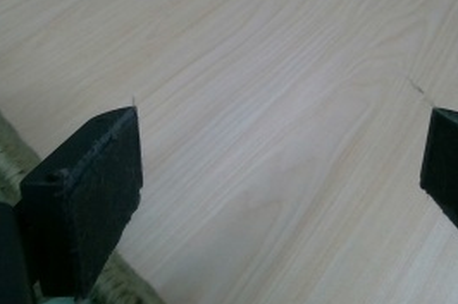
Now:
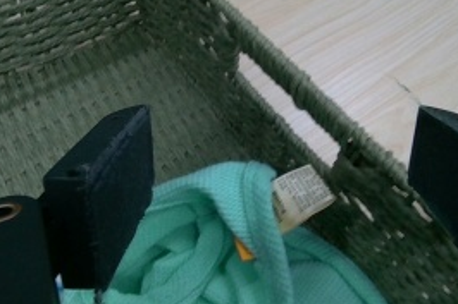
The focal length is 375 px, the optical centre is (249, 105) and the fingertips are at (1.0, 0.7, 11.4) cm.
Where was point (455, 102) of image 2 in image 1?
[339, 134]
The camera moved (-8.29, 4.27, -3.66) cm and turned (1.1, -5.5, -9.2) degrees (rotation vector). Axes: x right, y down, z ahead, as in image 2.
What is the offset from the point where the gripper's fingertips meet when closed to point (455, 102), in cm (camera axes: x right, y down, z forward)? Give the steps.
Match in image 1: (339, 134)
Lens distortion: small
Without the rotation = (339, 134) rotated by (-1.1, 5.5, 9.2) degrees = (372, 160)
Disparity in x = 372 - 455 = -83 px
Pixels from centre = 372 - 249 = 123 px
Depth = (focal length × move right - pixels from centre × move ahead) / disparity = (375 × (-8.29) - 123 × (-3.66)) / (-83) = (-3108.75 - (-450.18)) / (-83) = -2658.57 / (-83) = 32.0 cm
Right of the camera = (x - centre x) × depth / focal length = (455 - 249) × 32.0 / 375 = 17.6 cm
Down from the camera = (y - centre y) × depth / focal length = (102 - 105) × 32.0 / 375 = -0.3 cm
Offset = (right, down, depth) - fingertips = (17.6, -0.3, 32.0) - (1.0, 0.7, 11.4) = (16.6, -1.0, 20.6) cm
Between the fingers? no
